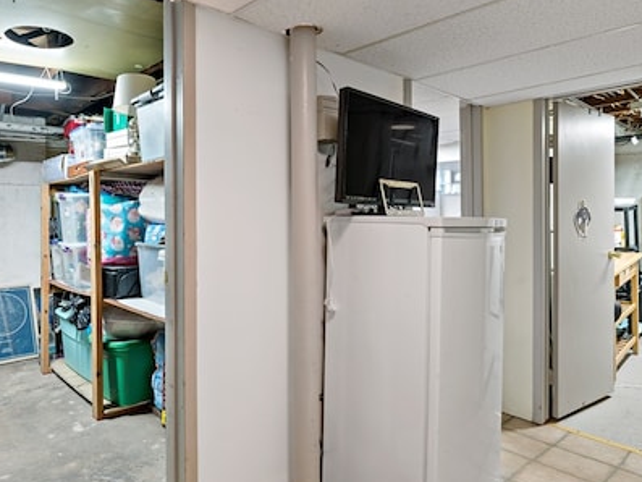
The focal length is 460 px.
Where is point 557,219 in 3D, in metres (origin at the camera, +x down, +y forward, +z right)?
(-0.15, 3.14, 1.53)

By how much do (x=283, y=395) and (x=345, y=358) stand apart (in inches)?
12.9

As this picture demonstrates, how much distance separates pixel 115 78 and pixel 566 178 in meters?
3.38

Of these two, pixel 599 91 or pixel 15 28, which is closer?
pixel 15 28

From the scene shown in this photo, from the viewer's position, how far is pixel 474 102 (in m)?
3.26

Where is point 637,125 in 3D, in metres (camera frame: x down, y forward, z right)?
(-1.39, 5.78, 3.76)

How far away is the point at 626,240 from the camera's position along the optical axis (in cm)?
610

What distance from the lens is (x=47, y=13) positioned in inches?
88.0

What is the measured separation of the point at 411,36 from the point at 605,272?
8.60ft

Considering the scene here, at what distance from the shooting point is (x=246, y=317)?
1.93 metres

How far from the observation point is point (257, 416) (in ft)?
6.52

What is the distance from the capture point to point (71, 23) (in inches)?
93.4

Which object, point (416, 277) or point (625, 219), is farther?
point (625, 219)

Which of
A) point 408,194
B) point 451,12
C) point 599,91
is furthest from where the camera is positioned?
point 599,91

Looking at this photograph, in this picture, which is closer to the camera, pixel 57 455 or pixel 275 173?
pixel 275 173

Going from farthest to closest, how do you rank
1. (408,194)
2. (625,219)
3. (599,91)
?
1. (625,219)
2. (599,91)
3. (408,194)

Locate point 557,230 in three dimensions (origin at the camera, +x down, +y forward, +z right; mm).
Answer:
(-74, 3144, 1530)

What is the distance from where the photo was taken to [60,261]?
3.89 metres

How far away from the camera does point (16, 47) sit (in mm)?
2661

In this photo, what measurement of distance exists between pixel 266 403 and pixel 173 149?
1.15 m

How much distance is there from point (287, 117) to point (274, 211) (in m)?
0.43

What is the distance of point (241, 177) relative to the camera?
6.22 ft

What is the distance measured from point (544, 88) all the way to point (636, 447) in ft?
7.29
